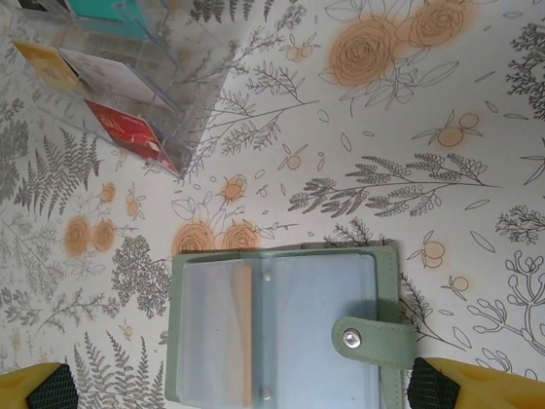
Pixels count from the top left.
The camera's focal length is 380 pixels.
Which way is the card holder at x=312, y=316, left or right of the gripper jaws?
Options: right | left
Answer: right
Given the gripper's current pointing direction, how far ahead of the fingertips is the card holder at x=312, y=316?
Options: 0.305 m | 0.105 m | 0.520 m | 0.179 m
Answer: 0.105 m
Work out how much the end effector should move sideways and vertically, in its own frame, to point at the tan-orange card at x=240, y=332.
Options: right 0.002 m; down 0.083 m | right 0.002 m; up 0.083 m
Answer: right 0.002 m; down 0.083 m
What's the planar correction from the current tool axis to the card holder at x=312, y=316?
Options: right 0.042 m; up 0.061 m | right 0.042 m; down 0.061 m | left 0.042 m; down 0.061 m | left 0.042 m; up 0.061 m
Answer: right 0.042 m; down 0.061 m
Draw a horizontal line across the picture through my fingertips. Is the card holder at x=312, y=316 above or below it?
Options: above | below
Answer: above
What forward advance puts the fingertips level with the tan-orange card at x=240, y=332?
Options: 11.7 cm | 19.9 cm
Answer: 11.7 cm
